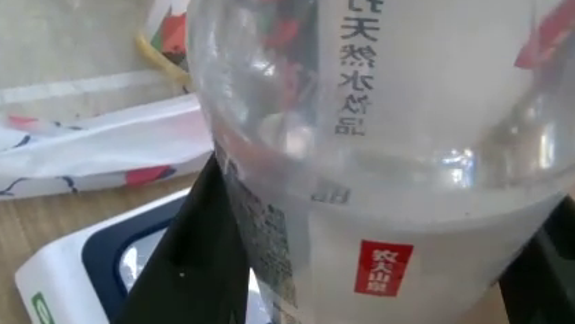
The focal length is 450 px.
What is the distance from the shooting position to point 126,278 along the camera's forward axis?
20.2 cm

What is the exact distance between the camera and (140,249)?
210 millimetres

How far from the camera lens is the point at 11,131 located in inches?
8.92

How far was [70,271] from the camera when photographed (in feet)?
0.637

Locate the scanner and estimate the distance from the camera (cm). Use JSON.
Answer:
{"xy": [113, 283], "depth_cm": 19.7}

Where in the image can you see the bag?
(37, 70)

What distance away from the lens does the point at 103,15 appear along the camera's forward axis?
0.313m

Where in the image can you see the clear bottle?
(415, 139)
